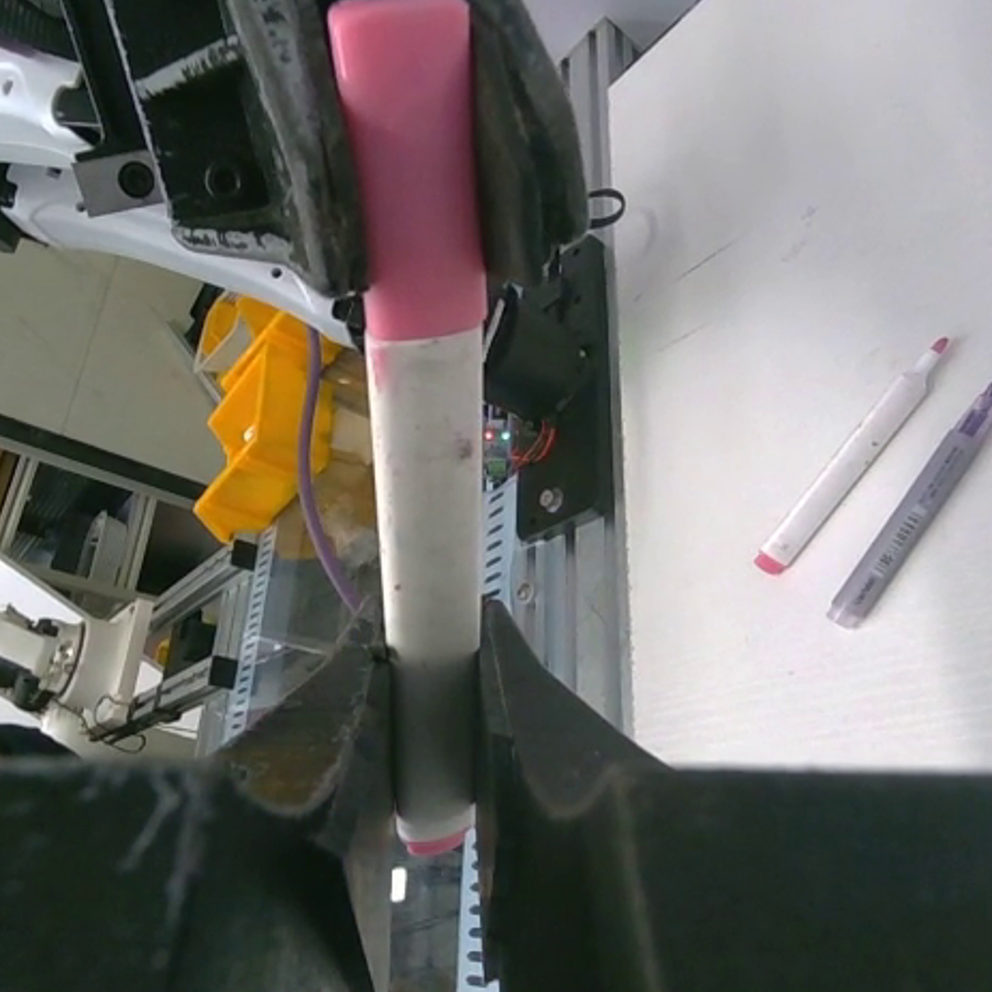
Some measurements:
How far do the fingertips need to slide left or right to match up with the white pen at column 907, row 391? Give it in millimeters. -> Should be 176 mm right.
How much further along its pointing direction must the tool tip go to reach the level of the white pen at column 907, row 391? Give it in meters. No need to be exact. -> Approx. 0.16 m.
